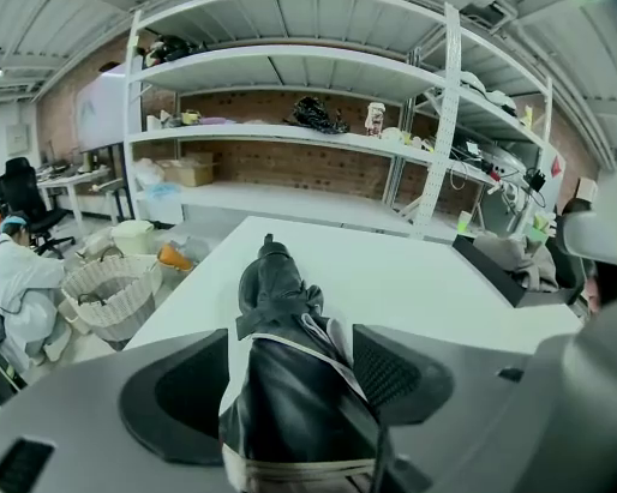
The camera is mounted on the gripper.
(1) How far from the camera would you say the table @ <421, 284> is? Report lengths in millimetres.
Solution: 252 mm, roughly.
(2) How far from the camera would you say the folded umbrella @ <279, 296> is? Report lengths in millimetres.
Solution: 128 mm, roughly.
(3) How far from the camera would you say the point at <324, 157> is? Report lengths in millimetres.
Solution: 1420 mm, roughly.
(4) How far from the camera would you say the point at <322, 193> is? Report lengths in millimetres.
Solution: 1437 mm, roughly.
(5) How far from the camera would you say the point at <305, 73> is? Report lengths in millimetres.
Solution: 883 mm, roughly.
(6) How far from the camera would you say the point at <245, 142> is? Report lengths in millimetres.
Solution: 1355 mm, roughly.
